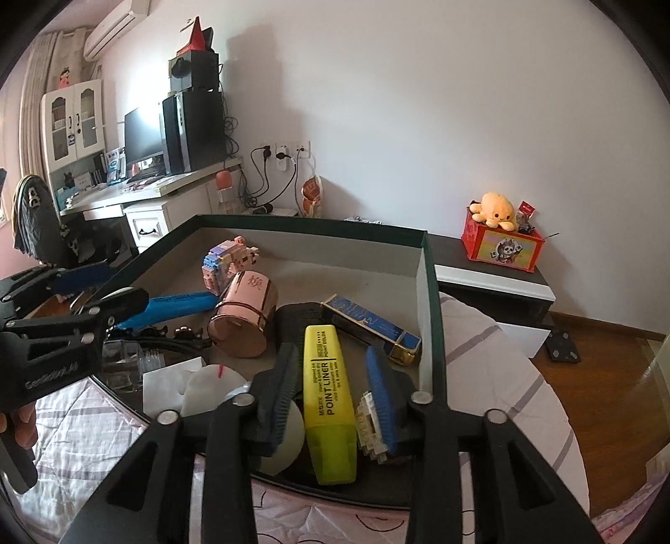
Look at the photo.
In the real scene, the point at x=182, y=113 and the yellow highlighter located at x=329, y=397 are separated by 1116 millimeters, point to point.
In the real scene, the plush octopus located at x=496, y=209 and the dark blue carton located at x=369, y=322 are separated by 892 millimeters, point to point.
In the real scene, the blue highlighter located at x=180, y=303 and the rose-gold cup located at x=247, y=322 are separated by 77 millimeters, point to point.
